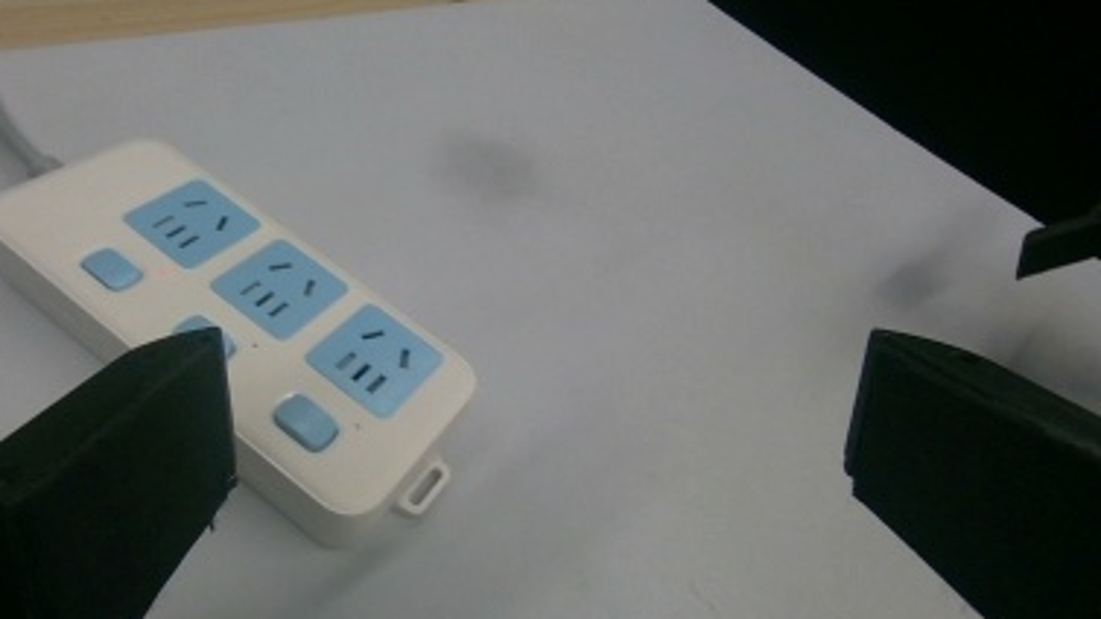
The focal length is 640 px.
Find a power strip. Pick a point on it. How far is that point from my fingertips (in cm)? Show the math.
Where the fingertips would meet: at (536, 349), depth ≈ 11.4 cm
Power strip: at (127, 240), depth ≈ 21.2 cm
Forward = object depth - fingertip depth = 21.2 - 11.4 = 9.8 cm
Right of the fingertips ≈ -12.9 cm
Down from the fingertips ≈ -3.0 cm
Total distance = √(forward² + right² + down²) = √(9.8² + (-12.9)² + (-3.0)²) = 16.5 cm
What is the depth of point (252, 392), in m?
0.19
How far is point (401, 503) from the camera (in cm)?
20.6
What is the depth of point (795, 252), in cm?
36.9
